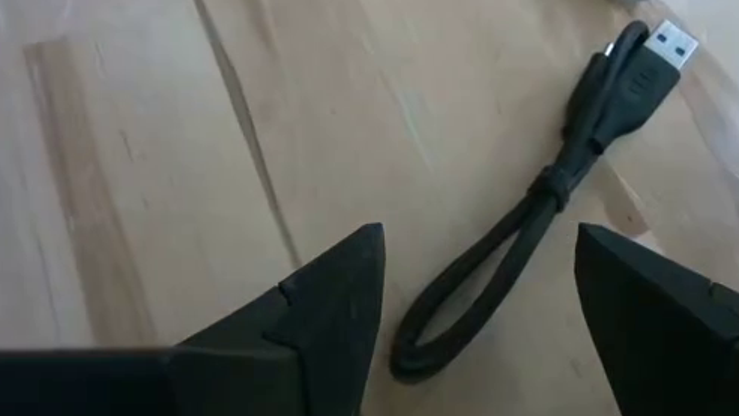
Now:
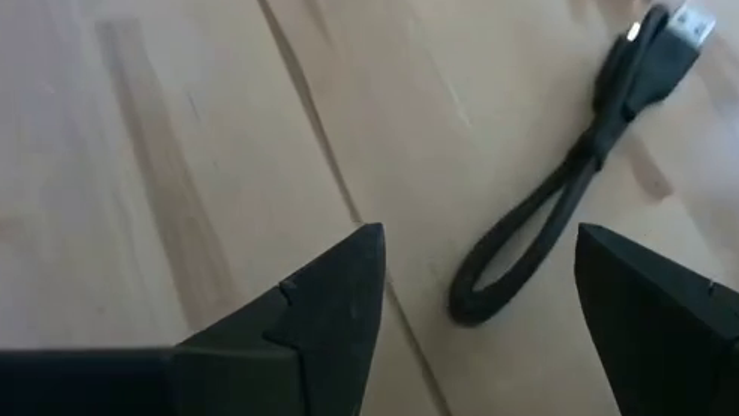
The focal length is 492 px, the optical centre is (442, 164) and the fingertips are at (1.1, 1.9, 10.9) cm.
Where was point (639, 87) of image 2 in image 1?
[610, 115]
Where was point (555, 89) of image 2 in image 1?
[521, 112]
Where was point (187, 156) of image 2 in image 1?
[115, 198]
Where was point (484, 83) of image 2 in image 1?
[444, 107]
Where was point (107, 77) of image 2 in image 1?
[33, 107]
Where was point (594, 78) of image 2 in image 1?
[565, 100]
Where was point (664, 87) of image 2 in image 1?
[639, 116]
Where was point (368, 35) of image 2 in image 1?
[319, 54]
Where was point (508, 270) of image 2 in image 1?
[461, 316]
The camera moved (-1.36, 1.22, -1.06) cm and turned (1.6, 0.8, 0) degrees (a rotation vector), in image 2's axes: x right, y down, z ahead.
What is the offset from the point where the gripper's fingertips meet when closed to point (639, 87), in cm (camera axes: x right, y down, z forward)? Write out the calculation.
Match in image 1: (610, 115)
Lens distortion: small
With the camera's turn undone = (610, 115) rotated by (-1.6, -0.8, 0) degrees = (602, 129)
Disparity in y = 129 - 87 = 42 px
Pixels from centre = 129 - 164 = -35 px
Depth = (focal length * move down - pixels from centre * move ahead) / disparity = (492 * 1.22 - (-35) * (-1.06)) / 42 = (600.24 - 37.1) / 42 = 563.14 / 42 = 13.4 cm
Right of the camera = (x - centre x) * depth / focal length = (639 - 442) * 13.4 / 492 = 5.4 cm
Down from the camera = (y - centre y) * depth / focal length = (87 - 164) * 13.4 / 492 = -2.1 cm
From the fingertips = (right, down, depth) - fingertips = (5.4, -2.1, 13.4) - (1.1, 1.9, 10.9) = (4.3, -4.0, 2.5) cm
Is that point where the fingertips would close? no
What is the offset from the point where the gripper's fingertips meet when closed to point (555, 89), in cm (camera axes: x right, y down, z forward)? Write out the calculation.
Match in image 1: (521, 112)
Lens distortion: small
With the camera's turn undone = (521, 112) rotated by (-1.6, -0.8, 0) degrees = (514, 126)
Disparity in x = 514 - 555 = -41 px
Pixels from centre = 514 - 442 = 72 px
Depth = (focal length * move right - pixels from centre * move ahead) / disparity = (492 * (-1.36) - 72 * (-1.06)) / (-41) = (-669.12 - (-76.32)) / (-41) = -592.8 / (-41) = 14.5 cm
Right of the camera = (x - centre x) * depth / focal length = (555 - 442) * 14.5 / 492 = 3.3 cm
Down from the camera = (y - centre y) * depth / focal length = (89 - 164) * 14.5 / 492 = -2.2 cm
From the fingertips = (right, down, depth) - fingertips = (3.3, -2.2, 14.5) - (1.1, 1.9, 10.9) = (2.2, -4.1, 3.6) cm
Is that point where the fingertips would close? no
